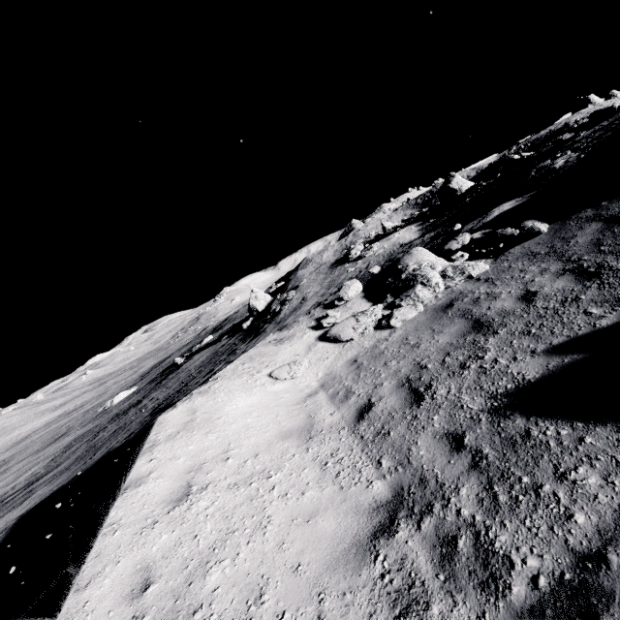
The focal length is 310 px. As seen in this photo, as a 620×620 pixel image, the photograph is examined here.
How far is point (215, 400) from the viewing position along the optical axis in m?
7.98

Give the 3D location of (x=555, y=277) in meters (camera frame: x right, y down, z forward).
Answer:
(5.15, -0.68, 6.50)

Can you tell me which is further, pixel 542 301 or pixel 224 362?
pixel 224 362

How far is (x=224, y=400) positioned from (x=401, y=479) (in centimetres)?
514

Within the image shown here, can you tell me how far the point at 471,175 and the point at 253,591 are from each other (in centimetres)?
6907

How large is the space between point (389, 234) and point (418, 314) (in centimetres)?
2835

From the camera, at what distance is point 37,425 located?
247 feet

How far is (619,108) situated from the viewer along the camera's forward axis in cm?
2000

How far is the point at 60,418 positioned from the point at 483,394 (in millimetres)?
96968

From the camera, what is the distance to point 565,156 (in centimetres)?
1814

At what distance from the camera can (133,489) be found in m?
5.16

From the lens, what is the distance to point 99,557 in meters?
3.99

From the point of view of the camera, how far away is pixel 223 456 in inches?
224

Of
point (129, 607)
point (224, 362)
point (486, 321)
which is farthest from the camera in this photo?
point (224, 362)

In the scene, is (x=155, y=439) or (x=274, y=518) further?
(x=155, y=439)

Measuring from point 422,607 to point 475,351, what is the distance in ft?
13.5

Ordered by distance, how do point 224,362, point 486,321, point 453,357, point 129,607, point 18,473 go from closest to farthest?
point 129,607 → point 453,357 → point 486,321 → point 224,362 → point 18,473

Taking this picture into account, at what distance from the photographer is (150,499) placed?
488 centimetres

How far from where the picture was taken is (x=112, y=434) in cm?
3122

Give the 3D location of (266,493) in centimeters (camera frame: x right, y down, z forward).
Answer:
(-63, 270, 456)

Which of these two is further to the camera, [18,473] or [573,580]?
[18,473]

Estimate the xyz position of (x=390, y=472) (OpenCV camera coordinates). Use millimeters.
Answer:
(1119, 2245, 4289)

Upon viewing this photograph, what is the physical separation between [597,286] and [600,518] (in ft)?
14.6
